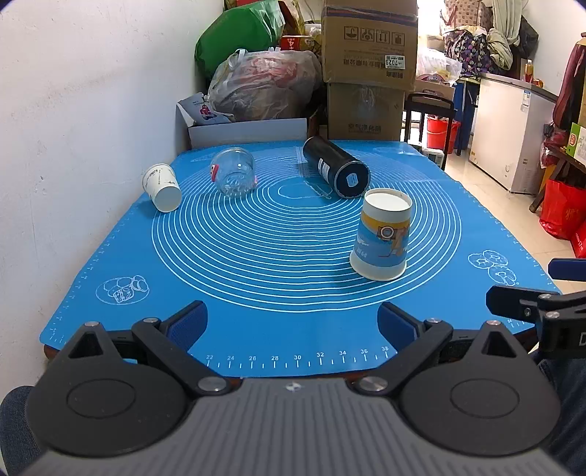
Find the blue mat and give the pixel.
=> (278, 307)
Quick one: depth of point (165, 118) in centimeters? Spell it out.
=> sixty-three centimetres
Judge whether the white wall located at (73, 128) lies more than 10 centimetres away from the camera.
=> yes
